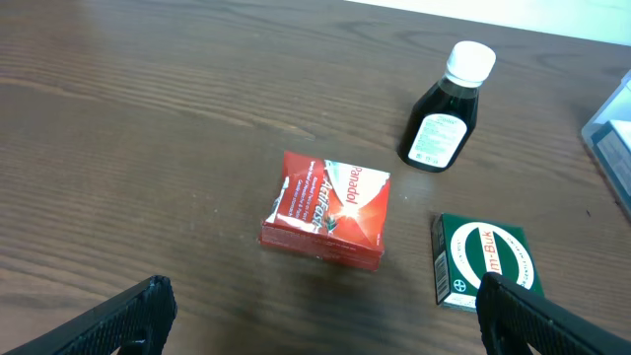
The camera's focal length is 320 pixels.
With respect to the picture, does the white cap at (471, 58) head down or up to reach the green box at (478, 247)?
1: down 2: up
1
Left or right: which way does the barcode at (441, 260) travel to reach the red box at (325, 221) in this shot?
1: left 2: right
1
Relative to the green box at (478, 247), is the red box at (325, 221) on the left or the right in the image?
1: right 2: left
2
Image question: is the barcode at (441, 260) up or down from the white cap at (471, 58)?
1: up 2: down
2
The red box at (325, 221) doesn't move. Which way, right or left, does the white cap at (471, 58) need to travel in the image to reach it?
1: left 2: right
1
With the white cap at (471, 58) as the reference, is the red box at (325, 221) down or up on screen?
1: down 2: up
1
